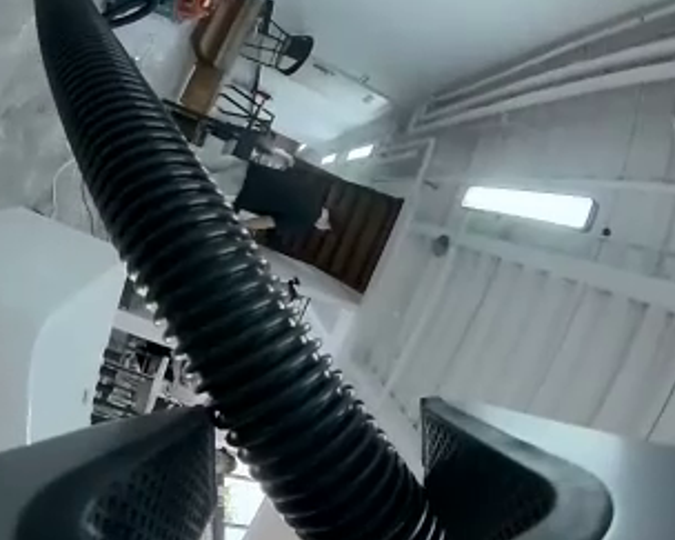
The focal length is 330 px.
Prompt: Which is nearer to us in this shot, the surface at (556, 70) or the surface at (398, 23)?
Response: the surface at (556, 70)

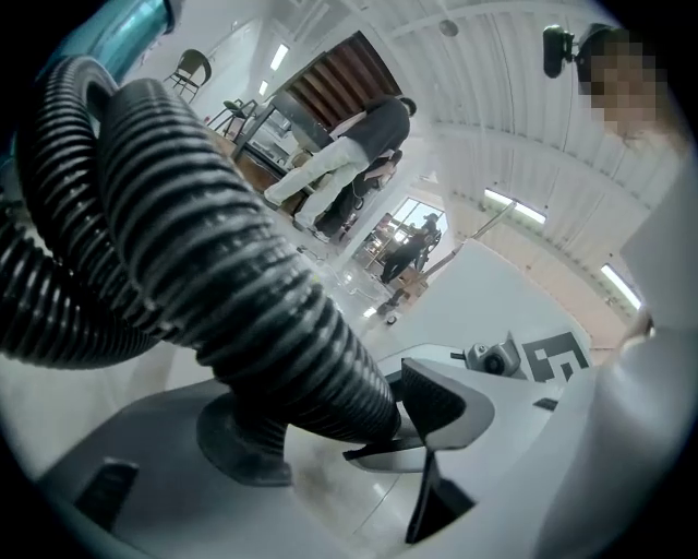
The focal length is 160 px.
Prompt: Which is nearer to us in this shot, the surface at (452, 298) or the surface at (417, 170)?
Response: the surface at (452, 298)

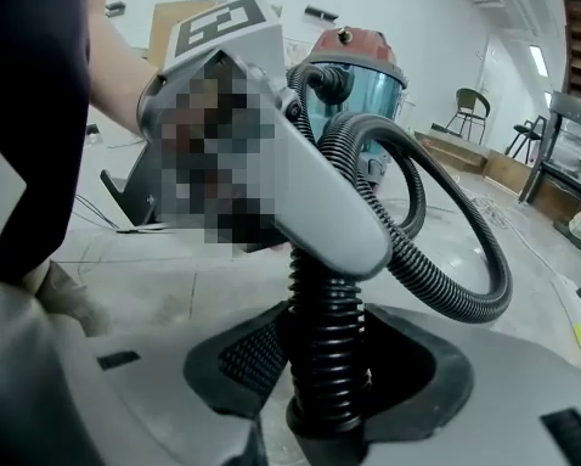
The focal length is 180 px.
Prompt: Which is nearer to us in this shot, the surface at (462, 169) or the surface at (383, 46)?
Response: the surface at (383, 46)

